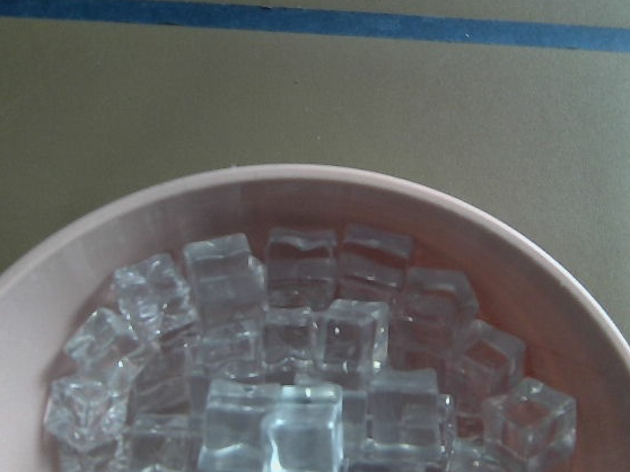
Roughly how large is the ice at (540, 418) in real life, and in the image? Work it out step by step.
Real size ≈ 3.3 cm
Endpoints: (491, 454), (571, 396)
Size in the image = √((571 − 491)² + (454 − 396)²) = 99 px
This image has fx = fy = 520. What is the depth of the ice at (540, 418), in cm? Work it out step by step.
Distance from the camera = focal length × real size / size in the image = 520 × 3.3 / 99 = 17.3 cm
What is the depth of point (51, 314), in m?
0.150
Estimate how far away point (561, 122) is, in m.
0.227
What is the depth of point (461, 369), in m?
0.177
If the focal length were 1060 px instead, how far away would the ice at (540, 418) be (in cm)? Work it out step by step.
Distance from the camera = focal length × real size / size in the image = 1060 × 3.3 / 99 = 35.3 cm
